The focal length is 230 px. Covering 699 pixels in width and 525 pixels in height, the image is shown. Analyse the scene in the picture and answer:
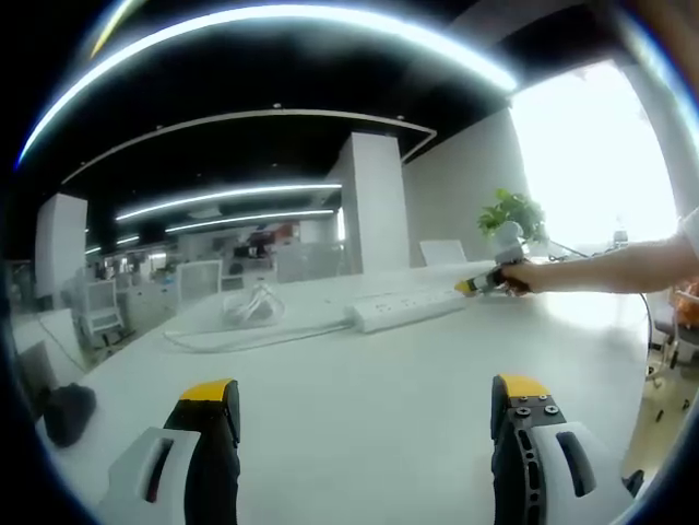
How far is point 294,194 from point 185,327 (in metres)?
4.351

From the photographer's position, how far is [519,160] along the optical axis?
5.742 feet

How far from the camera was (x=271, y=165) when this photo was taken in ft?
11.868

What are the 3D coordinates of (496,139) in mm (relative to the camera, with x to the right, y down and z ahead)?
(1540, -1505, 1919)

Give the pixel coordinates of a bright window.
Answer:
(595, 153)

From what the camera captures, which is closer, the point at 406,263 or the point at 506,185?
the point at 506,185

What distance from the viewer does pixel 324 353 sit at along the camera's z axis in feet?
0.871

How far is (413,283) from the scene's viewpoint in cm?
71.0

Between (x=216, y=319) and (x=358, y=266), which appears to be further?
(x=358, y=266)

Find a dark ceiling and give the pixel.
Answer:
[273, 77]

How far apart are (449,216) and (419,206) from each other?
70.3 centimetres

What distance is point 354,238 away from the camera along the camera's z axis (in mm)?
3405

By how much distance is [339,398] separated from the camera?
17.3 cm

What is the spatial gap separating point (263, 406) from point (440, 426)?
14.0 centimetres

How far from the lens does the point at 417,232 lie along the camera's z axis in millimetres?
3699

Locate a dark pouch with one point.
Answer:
(66, 413)

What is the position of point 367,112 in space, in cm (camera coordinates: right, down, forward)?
(11.3, -204.9, 240.5)

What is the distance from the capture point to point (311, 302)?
0.571 metres

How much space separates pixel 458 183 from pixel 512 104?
1.350 meters
